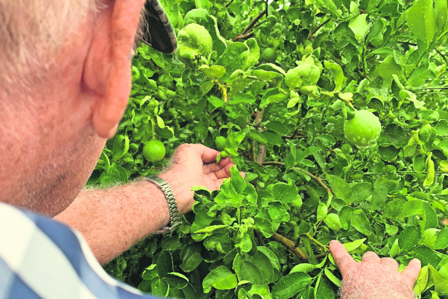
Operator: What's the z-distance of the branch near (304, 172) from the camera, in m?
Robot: The branch near (304, 172) sits about 0.556 meters away.
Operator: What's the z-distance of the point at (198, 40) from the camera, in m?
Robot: The point at (198, 40) sits about 0.363 meters away.
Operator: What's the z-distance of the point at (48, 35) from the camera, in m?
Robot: The point at (48, 35) sits about 0.249 meters away.
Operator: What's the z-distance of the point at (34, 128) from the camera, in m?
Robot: The point at (34, 128) sits about 0.264 meters away.
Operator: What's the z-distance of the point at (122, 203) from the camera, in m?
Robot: The point at (122, 203) sits about 0.565 meters away.
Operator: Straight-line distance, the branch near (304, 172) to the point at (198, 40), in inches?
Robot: About 11.1 inches, straight-line.
